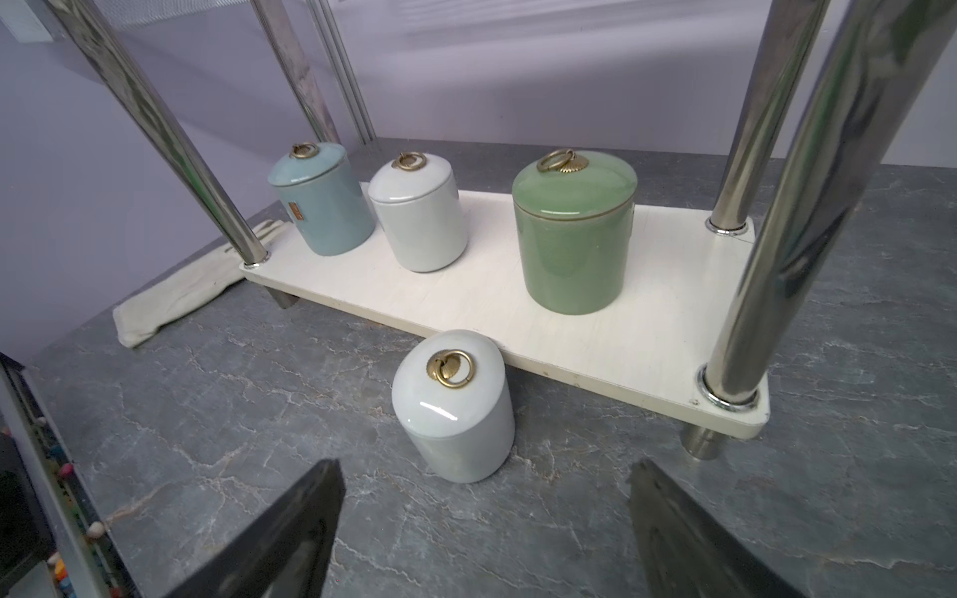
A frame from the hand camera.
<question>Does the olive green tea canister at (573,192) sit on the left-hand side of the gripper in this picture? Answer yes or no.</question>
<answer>No</answer>
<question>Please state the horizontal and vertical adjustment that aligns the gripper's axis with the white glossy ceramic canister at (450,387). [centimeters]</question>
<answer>Shift 1.9 cm to the left and 4.9 cm down.</answer>
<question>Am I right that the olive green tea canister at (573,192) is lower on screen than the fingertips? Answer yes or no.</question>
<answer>No.</answer>
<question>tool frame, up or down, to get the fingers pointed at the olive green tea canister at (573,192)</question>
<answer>To aim directly at the olive green tea canister at (573,192), the end effector must shift, in its own frame, up.</answer>
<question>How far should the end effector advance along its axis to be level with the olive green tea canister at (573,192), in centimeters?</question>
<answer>Estimated 14.6 cm.</answer>
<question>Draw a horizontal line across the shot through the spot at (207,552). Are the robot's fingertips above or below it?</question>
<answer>The robot's fingertips appear above the spot at (207,552) in the shot.</answer>
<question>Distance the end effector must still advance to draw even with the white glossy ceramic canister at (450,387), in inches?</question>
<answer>Around 3.6 in forward.</answer>
